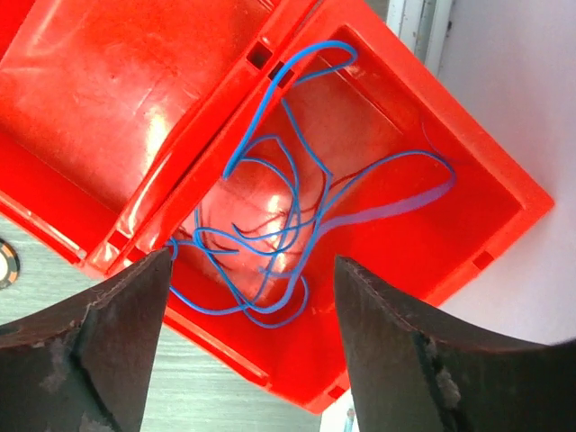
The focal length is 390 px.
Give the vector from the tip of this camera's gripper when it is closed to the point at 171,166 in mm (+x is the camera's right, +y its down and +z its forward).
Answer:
(-28, -35, -7)

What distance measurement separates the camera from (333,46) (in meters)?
0.133

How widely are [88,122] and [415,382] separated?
206 millimetres

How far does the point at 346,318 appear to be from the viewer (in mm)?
129

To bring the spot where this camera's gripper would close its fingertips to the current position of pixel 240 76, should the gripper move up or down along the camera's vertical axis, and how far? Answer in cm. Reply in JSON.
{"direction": "up", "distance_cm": 6.5}

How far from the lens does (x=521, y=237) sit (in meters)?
0.175

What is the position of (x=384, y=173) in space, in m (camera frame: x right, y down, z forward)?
(0.055, -0.025, 0.231)

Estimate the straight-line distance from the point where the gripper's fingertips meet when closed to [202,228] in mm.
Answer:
90

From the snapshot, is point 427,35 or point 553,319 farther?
point 427,35

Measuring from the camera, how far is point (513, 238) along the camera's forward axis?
0.536ft

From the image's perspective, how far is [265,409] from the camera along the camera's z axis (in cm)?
28.9

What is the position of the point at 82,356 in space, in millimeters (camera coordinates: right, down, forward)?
(-40, 28, 73)

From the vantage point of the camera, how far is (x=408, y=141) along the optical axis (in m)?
0.222

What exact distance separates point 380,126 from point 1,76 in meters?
0.207

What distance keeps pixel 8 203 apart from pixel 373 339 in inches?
7.04

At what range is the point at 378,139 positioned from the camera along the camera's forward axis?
224 millimetres

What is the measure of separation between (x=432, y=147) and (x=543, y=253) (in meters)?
0.066

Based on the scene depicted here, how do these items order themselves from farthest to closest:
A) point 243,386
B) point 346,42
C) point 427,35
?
point 243,386, point 427,35, point 346,42

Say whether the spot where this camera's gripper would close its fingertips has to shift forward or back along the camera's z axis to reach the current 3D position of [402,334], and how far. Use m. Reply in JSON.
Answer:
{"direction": "back", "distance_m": 0.068}

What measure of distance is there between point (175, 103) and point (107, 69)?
0.039 m

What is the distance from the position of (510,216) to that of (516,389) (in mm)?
126

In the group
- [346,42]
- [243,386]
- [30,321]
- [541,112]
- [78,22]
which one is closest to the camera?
[30,321]

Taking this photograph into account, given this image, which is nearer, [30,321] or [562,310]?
[30,321]

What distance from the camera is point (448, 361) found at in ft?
0.205

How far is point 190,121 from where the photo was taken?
138mm

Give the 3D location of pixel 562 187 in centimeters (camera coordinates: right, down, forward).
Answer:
(10.4, -1.1, 15.6)

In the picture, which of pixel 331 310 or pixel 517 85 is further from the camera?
pixel 331 310
